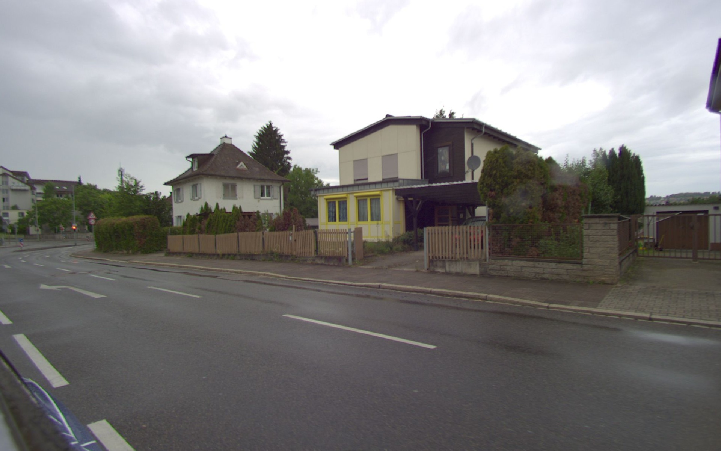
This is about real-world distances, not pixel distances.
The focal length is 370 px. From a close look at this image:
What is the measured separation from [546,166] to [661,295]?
4388 mm

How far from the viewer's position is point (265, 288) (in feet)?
53.7

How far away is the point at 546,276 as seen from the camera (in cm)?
874

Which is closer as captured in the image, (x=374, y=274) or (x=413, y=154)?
(x=374, y=274)

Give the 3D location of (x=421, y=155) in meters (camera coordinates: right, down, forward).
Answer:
(4.03, -4.07, 22.75)

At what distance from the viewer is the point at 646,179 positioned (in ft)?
69.9

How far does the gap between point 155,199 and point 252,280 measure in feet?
131

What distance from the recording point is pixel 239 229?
63.0ft

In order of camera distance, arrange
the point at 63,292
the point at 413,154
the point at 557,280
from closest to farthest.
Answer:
the point at 557,280 → the point at 63,292 → the point at 413,154

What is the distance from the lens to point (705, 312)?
574 cm

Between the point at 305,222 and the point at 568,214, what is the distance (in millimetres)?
10022

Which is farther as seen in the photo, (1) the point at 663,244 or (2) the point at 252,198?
(2) the point at 252,198

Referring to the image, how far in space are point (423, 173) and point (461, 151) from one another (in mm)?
2485

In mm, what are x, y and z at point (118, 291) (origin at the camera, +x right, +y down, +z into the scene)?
(-6328, 1756, 10017)

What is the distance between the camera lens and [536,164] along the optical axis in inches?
361

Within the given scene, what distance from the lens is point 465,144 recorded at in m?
21.6

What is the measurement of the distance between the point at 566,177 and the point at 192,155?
32.3 meters

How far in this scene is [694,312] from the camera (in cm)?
576

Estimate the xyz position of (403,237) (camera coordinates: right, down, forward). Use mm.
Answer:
(2751, 722, 21245)

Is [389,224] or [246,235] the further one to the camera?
[389,224]

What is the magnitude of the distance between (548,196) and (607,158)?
53.4 ft

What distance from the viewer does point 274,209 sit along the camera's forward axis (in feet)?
121

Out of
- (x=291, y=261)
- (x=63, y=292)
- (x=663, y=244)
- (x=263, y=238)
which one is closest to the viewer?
(x=63, y=292)
